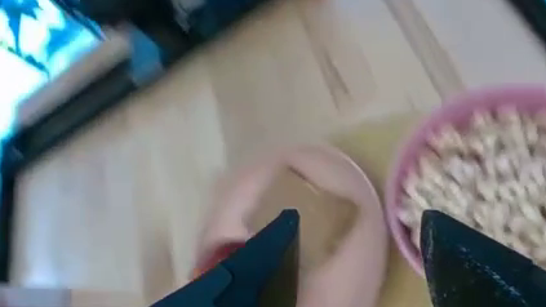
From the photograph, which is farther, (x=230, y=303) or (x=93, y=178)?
(x=93, y=178)

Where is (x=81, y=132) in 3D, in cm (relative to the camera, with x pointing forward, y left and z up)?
(65.8, 28.3, 3.2)

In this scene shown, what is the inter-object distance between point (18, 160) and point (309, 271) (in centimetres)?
54.6

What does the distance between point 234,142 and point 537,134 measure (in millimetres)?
319

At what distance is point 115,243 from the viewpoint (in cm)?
53.8

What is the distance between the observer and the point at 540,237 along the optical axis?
23.3 cm

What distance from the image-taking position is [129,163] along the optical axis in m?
0.575

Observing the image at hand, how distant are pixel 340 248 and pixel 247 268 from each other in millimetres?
300

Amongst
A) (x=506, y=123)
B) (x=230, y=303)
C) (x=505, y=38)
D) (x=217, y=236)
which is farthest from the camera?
(x=217, y=236)

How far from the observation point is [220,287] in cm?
6.7

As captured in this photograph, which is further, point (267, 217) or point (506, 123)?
point (267, 217)

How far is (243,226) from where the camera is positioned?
428mm

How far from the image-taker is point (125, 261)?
1.699 ft

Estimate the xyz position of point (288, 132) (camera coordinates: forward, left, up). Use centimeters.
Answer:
(45.0, -1.8, 2.3)

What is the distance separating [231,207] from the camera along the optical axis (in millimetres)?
434

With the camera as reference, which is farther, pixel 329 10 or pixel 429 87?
pixel 329 10

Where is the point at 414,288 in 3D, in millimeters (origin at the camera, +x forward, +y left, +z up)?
(326, -115, -109)

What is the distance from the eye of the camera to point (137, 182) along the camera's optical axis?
1.816ft

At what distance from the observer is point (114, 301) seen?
0.506 metres

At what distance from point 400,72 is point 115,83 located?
0.416 metres

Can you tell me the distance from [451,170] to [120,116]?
0.485 metres

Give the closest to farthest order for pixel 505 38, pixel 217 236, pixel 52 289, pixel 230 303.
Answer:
pixel 230 303 → pixel 505 38 → pixel 217 236 → pixel 52 289

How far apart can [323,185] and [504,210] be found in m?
0.166
